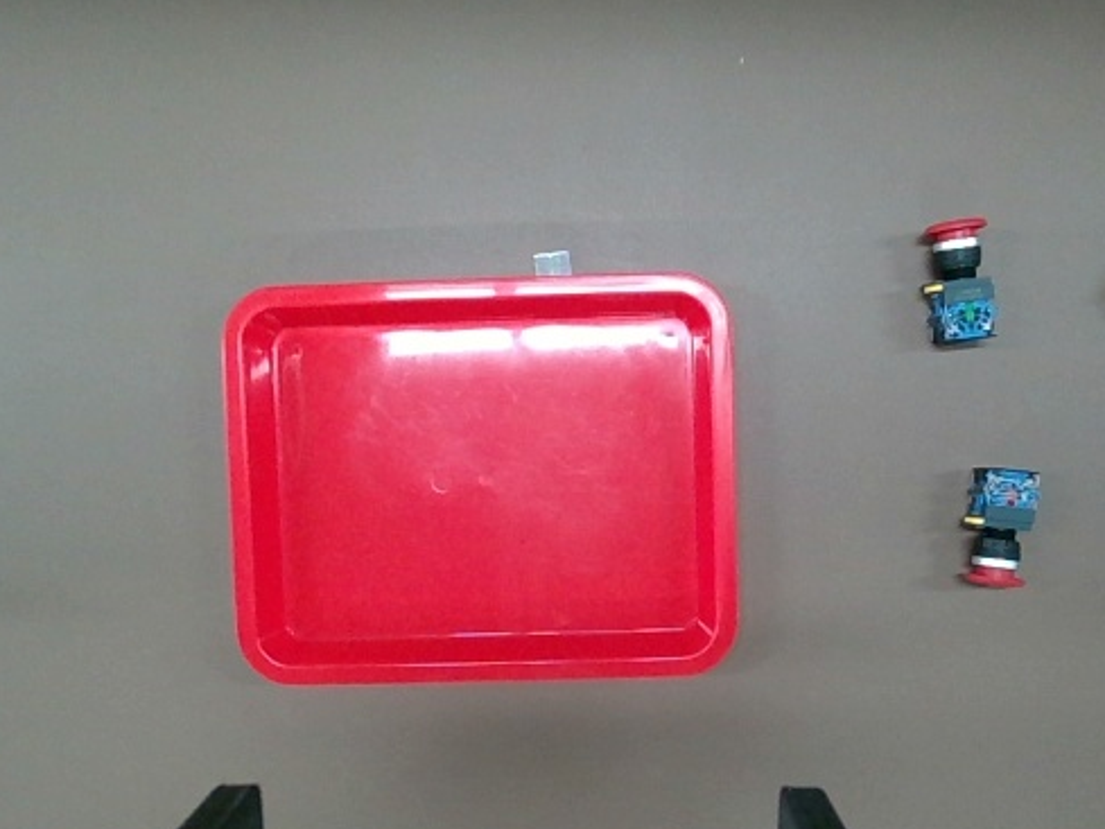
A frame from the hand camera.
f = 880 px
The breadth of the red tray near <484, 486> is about 328 mm.
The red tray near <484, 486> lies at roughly 599 mm from the camera.
